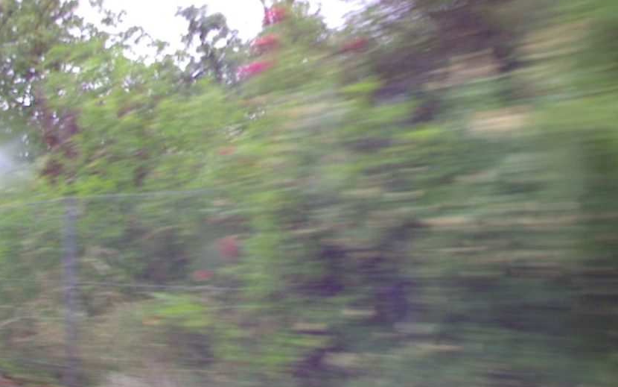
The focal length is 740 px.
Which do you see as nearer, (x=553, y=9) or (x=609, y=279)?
(x=609, y=279)

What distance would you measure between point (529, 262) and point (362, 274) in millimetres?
1079

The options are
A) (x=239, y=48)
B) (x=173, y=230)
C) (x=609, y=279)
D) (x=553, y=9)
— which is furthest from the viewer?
(x=173, y=230)

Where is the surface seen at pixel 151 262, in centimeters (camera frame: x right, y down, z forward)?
(-123, 52, 575)

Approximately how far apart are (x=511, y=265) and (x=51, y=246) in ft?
15.8

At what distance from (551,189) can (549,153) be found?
0.37ft

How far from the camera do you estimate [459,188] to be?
269 cm

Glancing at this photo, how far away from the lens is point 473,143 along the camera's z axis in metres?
2.73

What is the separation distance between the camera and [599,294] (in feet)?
7.19

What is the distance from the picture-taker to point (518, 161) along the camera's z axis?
2.67 m

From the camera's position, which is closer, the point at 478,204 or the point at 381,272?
the point at 478,204

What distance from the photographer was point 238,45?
14.8 feet

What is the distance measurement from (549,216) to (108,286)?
432 centimetres

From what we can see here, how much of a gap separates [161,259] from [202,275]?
1.16 ft

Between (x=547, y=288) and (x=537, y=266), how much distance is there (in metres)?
0.09

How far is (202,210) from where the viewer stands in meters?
5.03

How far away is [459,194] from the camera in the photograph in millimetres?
2881

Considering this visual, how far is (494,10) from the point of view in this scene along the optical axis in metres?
3.56

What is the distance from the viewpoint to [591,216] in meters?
2.32

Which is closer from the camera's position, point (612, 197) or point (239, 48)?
point (612, 197)

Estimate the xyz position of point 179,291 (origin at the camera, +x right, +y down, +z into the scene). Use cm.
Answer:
(-91, 67, 522)

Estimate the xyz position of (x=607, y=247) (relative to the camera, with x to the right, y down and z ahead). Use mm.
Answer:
(915, 161, 2306)

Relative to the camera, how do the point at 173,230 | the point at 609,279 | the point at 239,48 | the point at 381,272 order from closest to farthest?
the point at 609,279 < the point at 381,272 < the point at 239,48 < the point at 173,230
